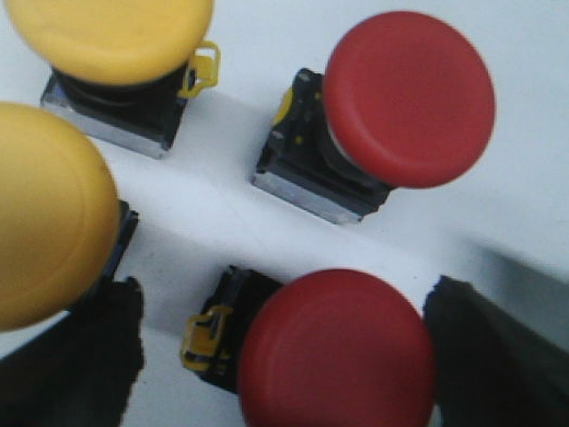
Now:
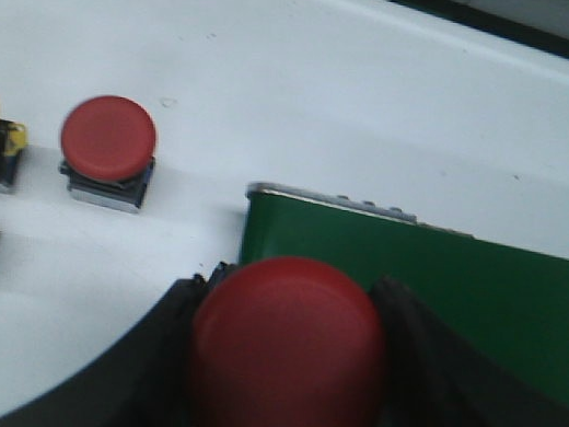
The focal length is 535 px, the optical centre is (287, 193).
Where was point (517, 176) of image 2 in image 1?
out of view
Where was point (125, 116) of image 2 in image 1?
[451, 61]
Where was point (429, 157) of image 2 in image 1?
out of view
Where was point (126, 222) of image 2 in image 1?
[320, 235]
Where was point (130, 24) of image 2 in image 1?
out of view
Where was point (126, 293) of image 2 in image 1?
hidden
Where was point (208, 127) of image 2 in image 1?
hidden
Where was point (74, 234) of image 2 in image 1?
[244, 242]
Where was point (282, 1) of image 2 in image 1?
out of view
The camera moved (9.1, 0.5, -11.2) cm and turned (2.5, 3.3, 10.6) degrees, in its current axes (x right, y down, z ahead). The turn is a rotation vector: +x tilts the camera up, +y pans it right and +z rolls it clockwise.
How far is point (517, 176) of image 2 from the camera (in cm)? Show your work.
Same point in image 1: out of view, so can't triangulate
Estimated depth ~ 36.6 cm
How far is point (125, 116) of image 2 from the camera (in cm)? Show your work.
Same point in image 1: (451, 61)
Lens distortion: small
With the camera's turn undone = (451, 61) rotated by (-2.5, -3.3, -10.6) degrees = (392, 63)
Parallax in x = 392 - 125 = 267 px
Pixels from centre = 392 - 287 = 105 px
Depth = (focal length * move right - pixels from centre * move ahead) / parallax = (535 * 9.1 - 105 * (-11.2)) / 267 = (4868.5 - (-1176)) / 267 = 6044.5 / 267 = 22.6 cm
